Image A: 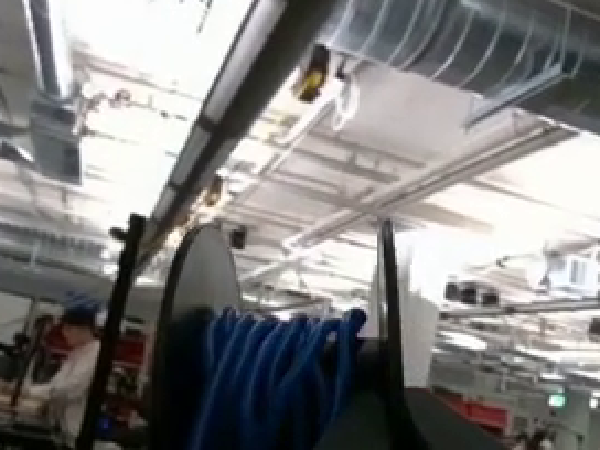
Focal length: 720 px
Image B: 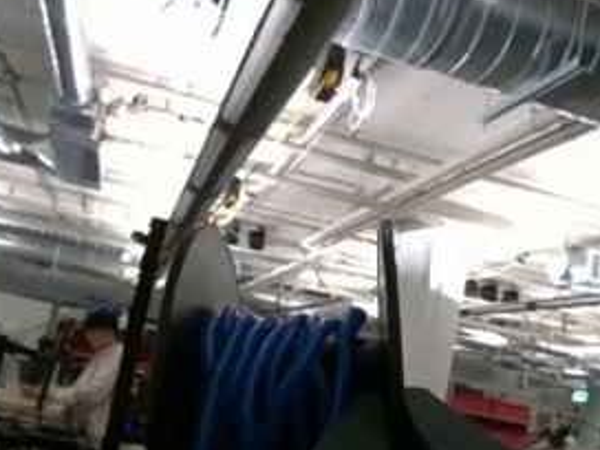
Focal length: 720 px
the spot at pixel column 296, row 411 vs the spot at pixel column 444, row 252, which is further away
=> spot at pixel column 444, row 252
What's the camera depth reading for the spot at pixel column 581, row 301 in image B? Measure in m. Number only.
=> 5.39
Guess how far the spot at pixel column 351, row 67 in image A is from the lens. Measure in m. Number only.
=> 3.69
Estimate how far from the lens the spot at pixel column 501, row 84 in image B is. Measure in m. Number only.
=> 2.85
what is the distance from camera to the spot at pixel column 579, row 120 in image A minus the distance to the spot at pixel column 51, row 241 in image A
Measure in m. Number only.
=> -2.82
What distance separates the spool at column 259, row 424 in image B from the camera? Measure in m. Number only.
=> 0.11
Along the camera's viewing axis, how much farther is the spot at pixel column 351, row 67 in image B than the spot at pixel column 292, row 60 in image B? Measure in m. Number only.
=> 1.49
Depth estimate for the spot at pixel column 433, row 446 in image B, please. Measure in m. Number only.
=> 0.08
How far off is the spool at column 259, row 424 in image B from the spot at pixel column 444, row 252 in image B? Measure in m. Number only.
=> 5.60
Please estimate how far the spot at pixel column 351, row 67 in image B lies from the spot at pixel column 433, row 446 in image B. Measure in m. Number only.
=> 3.71
